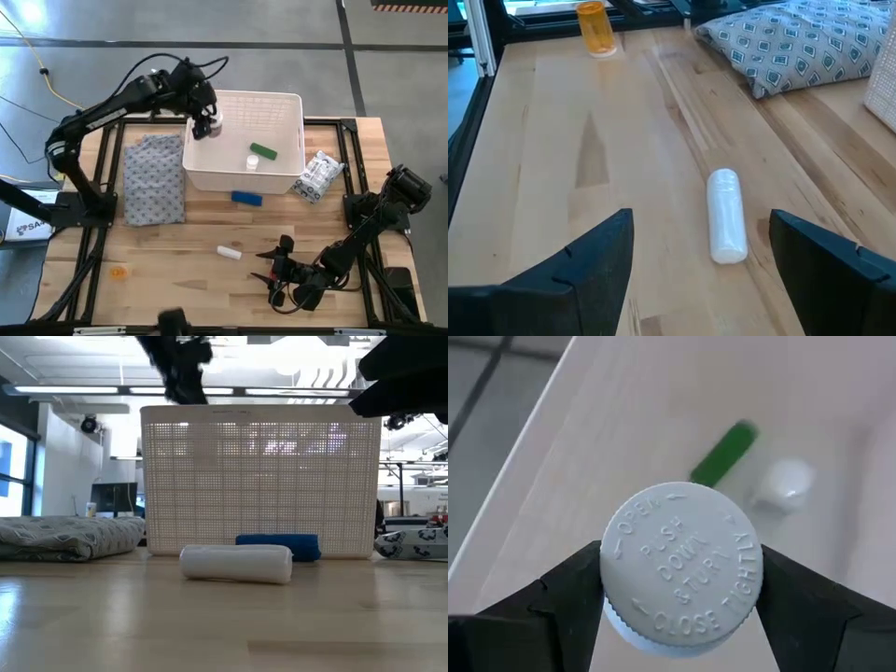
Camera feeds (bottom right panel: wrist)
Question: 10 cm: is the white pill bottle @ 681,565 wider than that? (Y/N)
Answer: N

